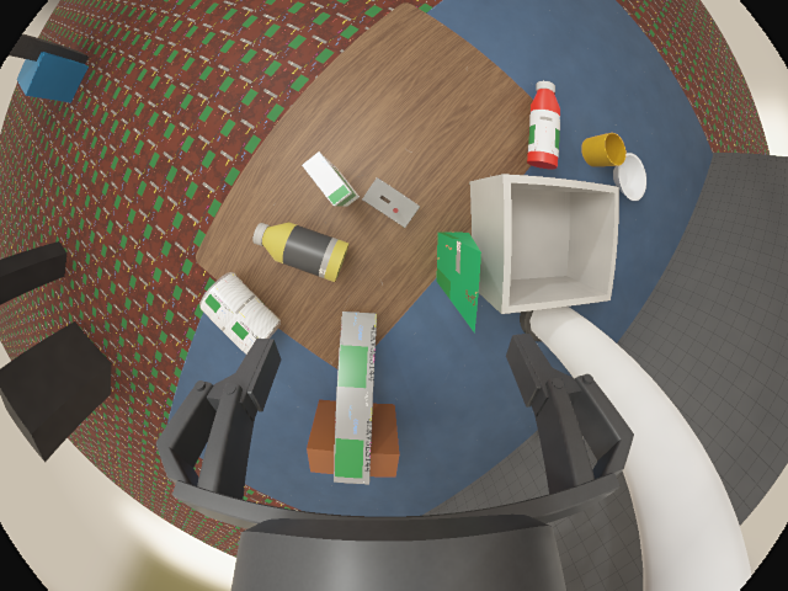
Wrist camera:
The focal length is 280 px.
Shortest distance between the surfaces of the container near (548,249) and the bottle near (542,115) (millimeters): 24
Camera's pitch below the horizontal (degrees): 72
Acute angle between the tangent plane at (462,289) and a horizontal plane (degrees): 90
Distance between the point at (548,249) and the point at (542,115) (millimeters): 208
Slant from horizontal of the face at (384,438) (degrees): 90
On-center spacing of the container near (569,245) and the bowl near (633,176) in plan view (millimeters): 247
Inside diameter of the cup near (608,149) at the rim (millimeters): 51
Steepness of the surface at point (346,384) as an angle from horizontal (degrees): 35
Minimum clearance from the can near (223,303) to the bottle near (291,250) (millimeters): 58
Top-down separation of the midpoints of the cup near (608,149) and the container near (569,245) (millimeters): 208
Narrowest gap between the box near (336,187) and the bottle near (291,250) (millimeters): 44
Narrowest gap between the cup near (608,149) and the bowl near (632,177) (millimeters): 12
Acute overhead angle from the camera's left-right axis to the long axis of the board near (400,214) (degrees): 34
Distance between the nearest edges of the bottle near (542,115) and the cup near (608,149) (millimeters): 70
